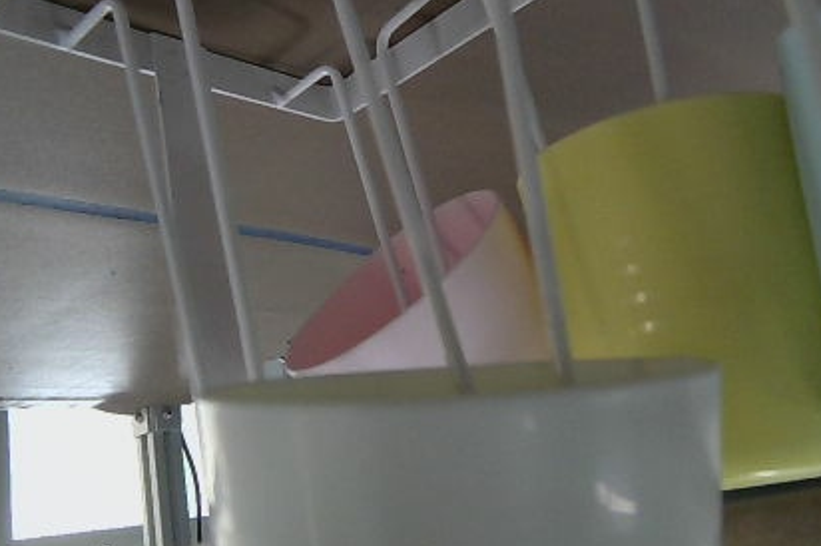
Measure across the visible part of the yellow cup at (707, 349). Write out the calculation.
Actual size ~ 8.4 cm
Edge pixels: (650, 109), (741, 486)
Size in the image = sqrt((741 - 650)**2 + (486 - 109)**2) = 388 px
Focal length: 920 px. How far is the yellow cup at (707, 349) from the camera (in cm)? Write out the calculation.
Depth = focal length * actual size / size in the image = 920 * 8.4 / 388 = 19.9 cm
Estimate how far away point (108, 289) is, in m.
0.51
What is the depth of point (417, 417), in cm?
9.2
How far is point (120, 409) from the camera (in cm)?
82.0
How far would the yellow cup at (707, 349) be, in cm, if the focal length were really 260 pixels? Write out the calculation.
Depth = focal length * actual size / size in the image = 260 * 8.4 / 388 = 5.6 cm
